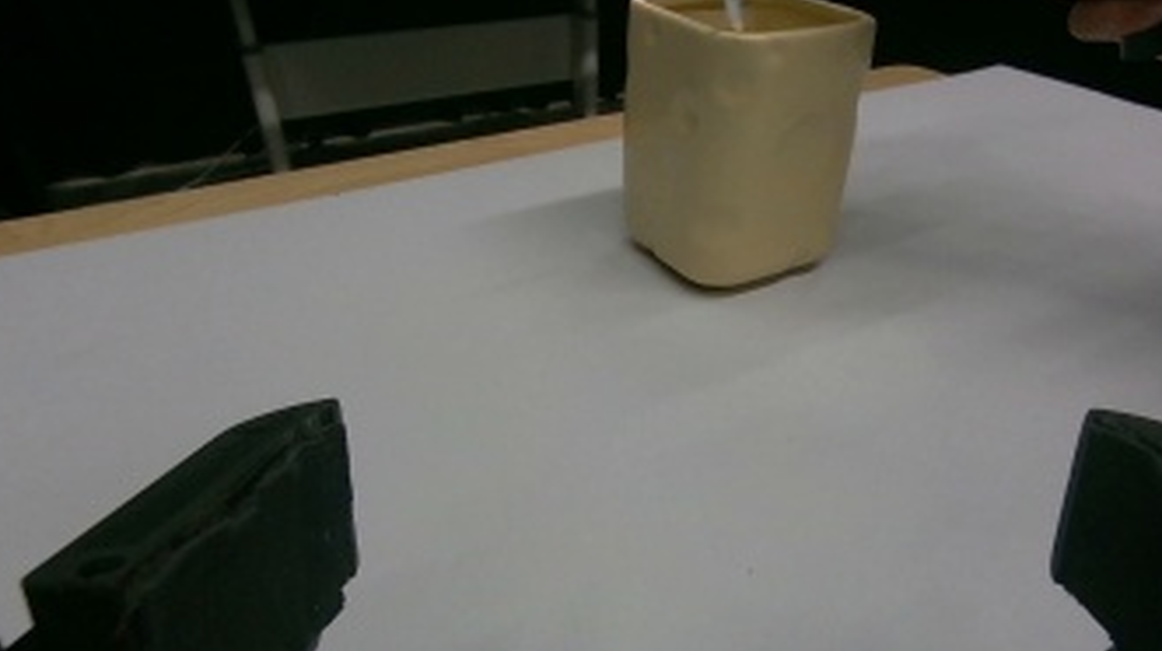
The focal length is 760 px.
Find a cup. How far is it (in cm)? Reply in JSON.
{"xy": [743, 96], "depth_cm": 29.0}
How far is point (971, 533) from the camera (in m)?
0.24
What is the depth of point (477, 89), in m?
1.81
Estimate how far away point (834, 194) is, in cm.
34.2
